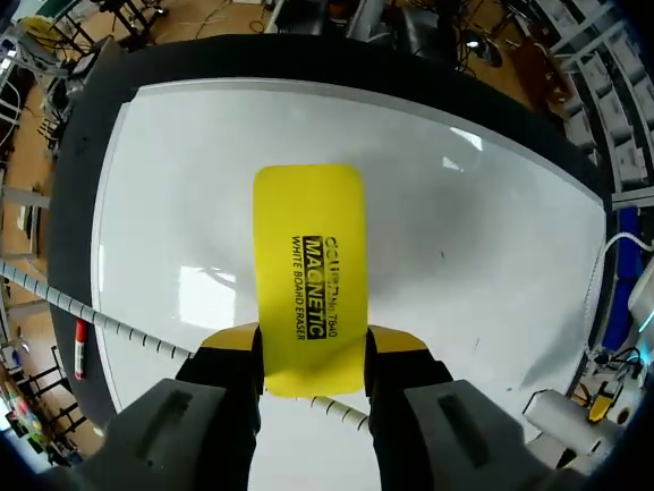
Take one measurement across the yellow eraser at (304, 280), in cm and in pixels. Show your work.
True size ≈ 4.4 cm
Edge pixels: (256, 282), (366, 279)
Size in pixels = √((366 - 256)² + (282 - 279)²) = 110 px
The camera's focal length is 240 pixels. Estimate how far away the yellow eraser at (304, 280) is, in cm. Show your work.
Depth = focal length · true size / size in pixels = 240 · 4.4 / 110 = 9.6 cm
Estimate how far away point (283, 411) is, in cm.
18.8
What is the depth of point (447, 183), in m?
0.20
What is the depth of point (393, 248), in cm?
19.8
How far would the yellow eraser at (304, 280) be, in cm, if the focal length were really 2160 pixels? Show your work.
Depth = focal length · true size / size in pixels = 2160 · 4.4 / 110 = 86.4 cm
